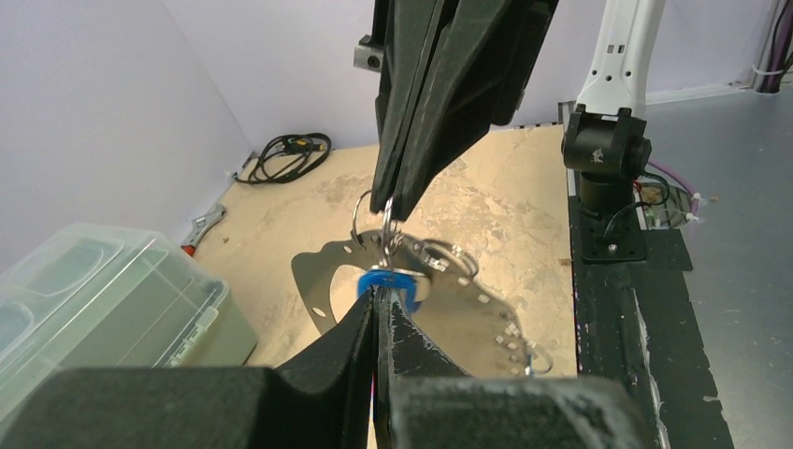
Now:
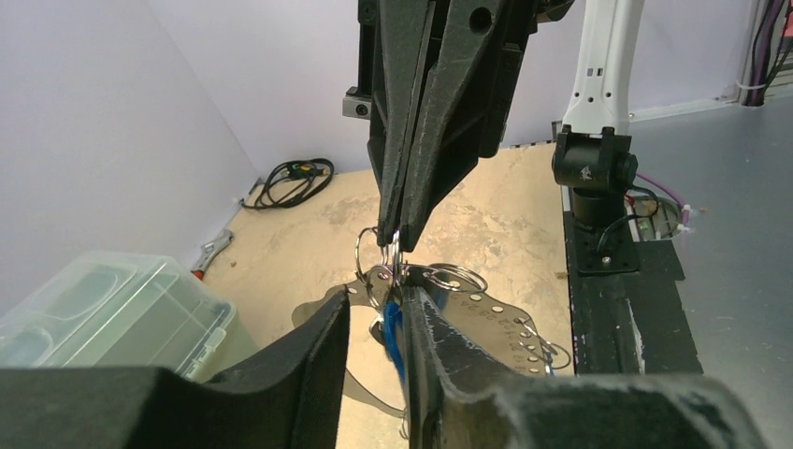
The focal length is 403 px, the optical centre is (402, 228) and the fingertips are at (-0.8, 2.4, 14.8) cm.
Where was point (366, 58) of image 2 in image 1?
[381, 6]
